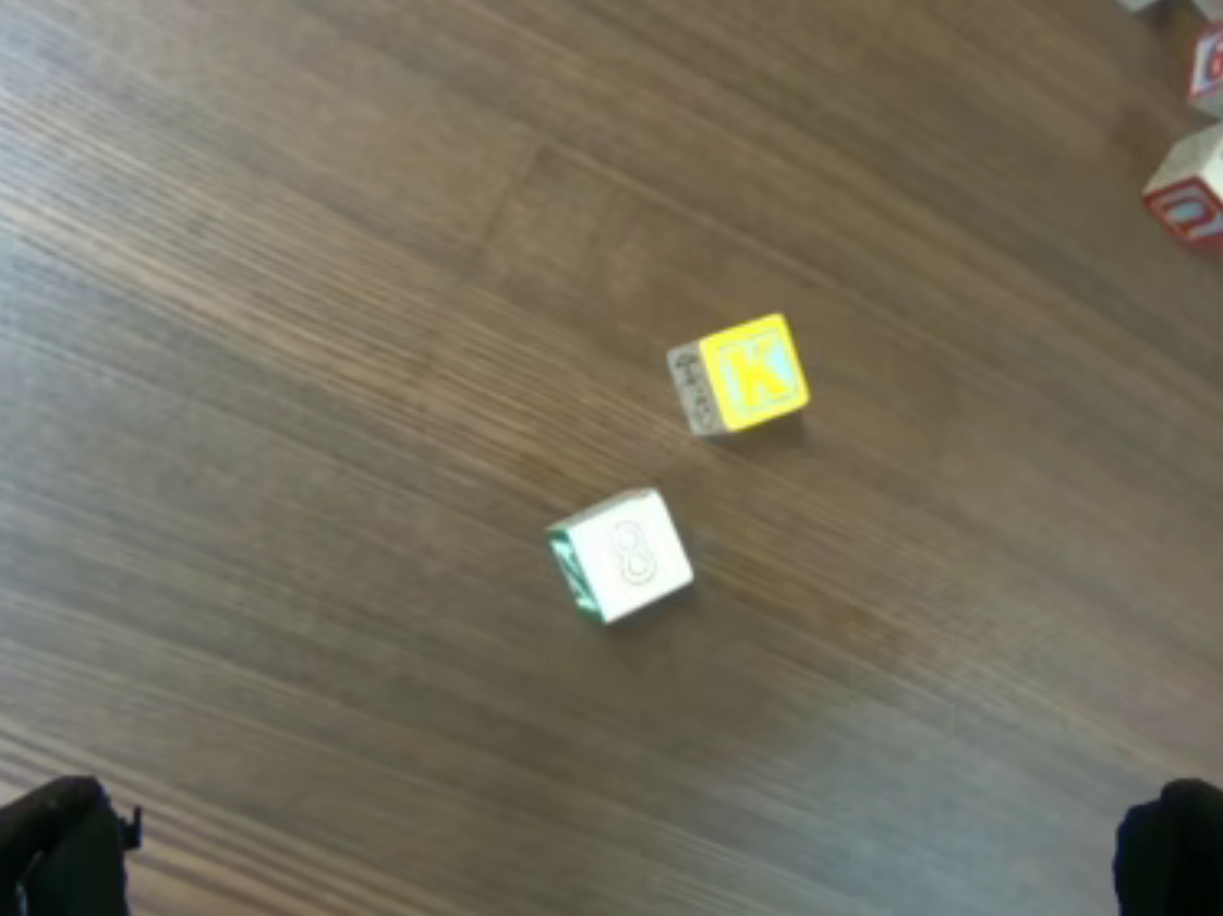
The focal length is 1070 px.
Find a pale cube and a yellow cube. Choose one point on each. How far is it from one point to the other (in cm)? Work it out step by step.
Pale cube: at (622, 561), depth: about 30.6 cm
Yellow cube: at (740, 377), depth: about 32.2 cm
Offset across the image: about 6.4 cm
Depth offset = 32.2 - 30.6 = 1.6 cm
Straight-line distance = sqrt(offset across the image^2 + depth offset^2) = sqrt(6.4^2 + 1.6^2) = 6.6 cm
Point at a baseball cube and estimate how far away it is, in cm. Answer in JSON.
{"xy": [1211, 184], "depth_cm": 38.1}
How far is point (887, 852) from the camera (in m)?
0.364
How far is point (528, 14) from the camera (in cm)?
33.6
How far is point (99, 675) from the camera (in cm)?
29.2
